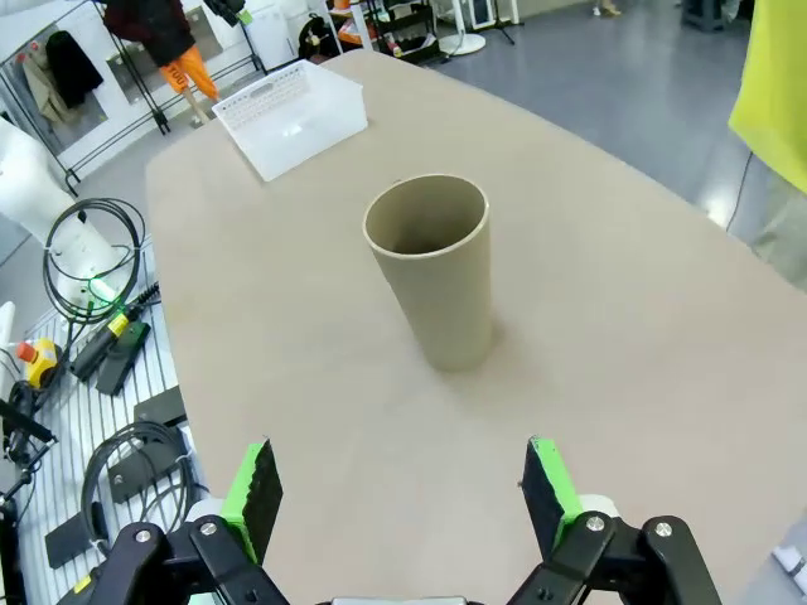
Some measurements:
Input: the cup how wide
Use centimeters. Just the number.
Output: 7.6
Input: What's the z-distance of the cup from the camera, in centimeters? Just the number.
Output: 29.8
